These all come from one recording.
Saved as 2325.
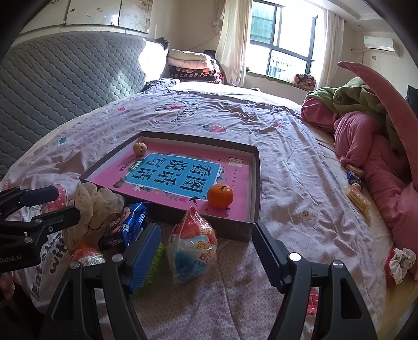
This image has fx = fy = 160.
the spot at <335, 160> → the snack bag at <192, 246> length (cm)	59
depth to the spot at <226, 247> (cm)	19
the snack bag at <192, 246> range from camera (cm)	14
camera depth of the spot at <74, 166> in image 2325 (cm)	29
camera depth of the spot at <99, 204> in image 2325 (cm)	15
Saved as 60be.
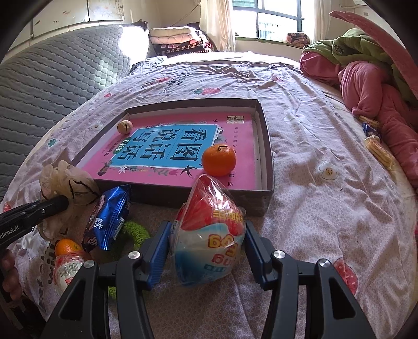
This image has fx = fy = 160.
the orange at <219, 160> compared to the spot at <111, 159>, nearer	orange at <219, 160>
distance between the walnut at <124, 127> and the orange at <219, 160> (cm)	22
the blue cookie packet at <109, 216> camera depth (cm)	12
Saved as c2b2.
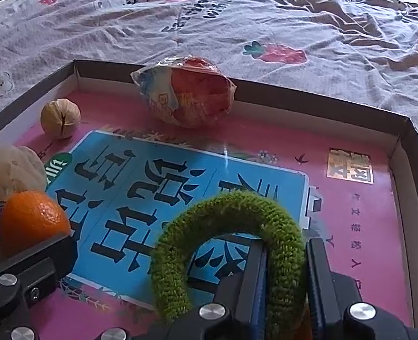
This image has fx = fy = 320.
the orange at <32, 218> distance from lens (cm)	13
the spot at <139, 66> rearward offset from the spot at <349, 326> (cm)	19
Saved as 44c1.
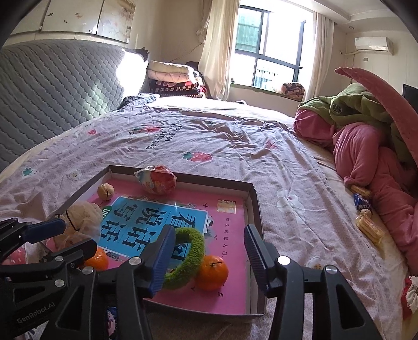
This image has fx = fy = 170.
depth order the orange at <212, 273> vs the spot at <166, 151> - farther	spot at <166, 151>
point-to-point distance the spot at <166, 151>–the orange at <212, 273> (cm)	36
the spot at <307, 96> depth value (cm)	224
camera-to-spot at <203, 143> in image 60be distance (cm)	23
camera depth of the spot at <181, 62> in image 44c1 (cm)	222
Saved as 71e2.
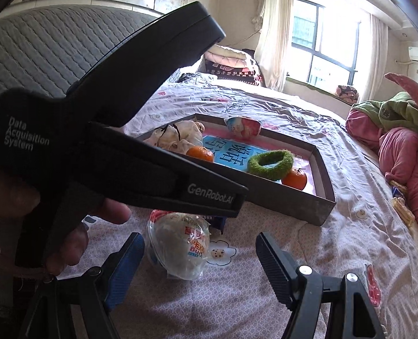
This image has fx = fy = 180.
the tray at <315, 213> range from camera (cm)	18
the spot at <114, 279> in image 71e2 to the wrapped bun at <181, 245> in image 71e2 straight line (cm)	5
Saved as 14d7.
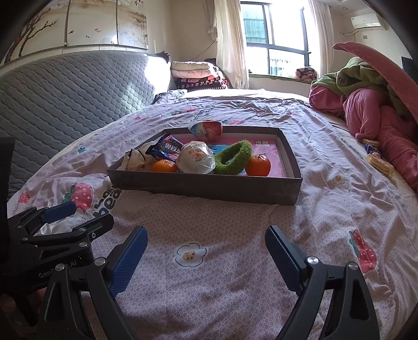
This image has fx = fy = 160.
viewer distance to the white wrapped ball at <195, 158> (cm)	20
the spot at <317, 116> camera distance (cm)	52
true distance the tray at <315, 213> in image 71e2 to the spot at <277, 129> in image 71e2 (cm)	38
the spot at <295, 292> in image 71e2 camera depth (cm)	6
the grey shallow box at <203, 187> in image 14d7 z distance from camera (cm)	20
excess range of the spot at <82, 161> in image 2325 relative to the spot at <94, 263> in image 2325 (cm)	19
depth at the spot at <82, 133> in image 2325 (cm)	42
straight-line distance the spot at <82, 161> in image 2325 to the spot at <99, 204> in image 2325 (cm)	25
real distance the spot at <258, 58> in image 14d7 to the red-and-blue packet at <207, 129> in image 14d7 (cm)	341
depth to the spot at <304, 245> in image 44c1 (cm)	20
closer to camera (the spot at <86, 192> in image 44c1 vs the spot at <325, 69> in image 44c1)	spot at <86, 192> in image 44c1
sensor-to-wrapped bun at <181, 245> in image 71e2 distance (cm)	11
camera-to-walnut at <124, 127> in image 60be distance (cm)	27
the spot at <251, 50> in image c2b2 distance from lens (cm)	36
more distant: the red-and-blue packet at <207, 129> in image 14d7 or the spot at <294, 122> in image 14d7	spot at <294, 122> in image 14d7
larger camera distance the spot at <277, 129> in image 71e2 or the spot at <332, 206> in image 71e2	spot at <277, 129> in image 71e2
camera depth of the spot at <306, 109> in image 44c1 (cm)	80
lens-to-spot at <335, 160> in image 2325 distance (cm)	44
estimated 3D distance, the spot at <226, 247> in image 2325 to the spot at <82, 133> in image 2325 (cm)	58
